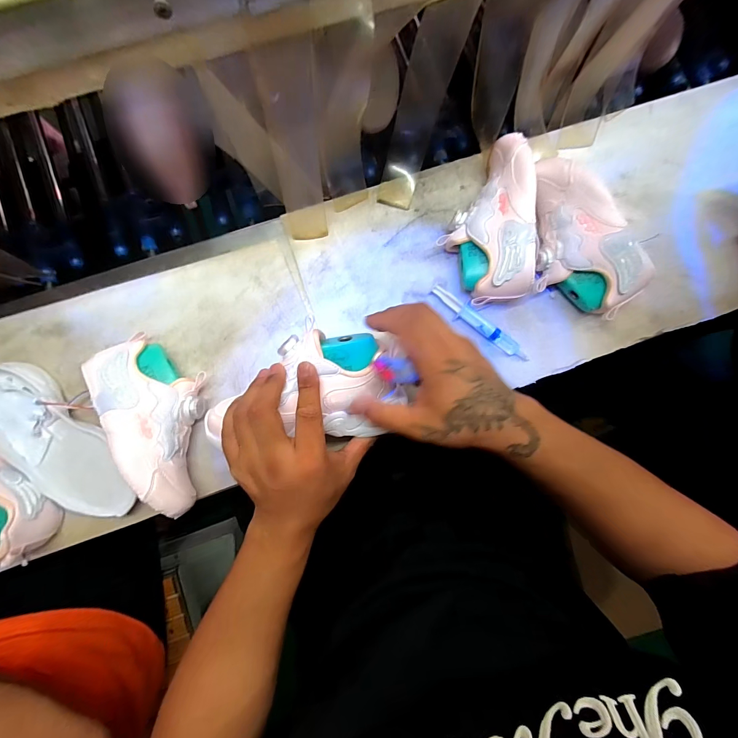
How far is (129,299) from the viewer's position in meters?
0.408

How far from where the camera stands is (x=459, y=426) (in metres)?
0.280

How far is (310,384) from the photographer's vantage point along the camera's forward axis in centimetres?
30.2

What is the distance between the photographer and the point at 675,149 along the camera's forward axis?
44.8 centimetres

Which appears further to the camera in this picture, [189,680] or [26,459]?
[26,459]

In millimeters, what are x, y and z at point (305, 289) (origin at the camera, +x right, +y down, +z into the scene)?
(-77, -97, 416)

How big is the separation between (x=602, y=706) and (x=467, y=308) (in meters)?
0.342

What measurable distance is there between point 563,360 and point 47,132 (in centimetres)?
73.6

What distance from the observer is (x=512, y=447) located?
28.3cm

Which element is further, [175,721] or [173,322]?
[173,322]

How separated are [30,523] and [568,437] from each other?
530 millimetres

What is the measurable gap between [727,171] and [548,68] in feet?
0.915

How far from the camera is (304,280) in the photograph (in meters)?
0.417

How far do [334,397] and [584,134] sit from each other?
0.466 m

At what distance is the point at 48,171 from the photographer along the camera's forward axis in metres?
0.462

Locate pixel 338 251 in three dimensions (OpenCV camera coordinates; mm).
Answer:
(-38, -144, 421)

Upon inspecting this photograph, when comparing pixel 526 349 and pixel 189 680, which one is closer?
pixel 189 680

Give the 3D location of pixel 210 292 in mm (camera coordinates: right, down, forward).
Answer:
(-190, -91, 409)

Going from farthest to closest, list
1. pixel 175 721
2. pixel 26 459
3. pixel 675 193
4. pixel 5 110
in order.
pixel 675 193
pixel 26 459
pixel 175 721
pixel 5 110

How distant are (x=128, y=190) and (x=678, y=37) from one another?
77.7cm

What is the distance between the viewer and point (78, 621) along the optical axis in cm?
47.8

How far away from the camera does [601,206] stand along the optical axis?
36.4 centimetres

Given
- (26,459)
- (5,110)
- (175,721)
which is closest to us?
(5,110)
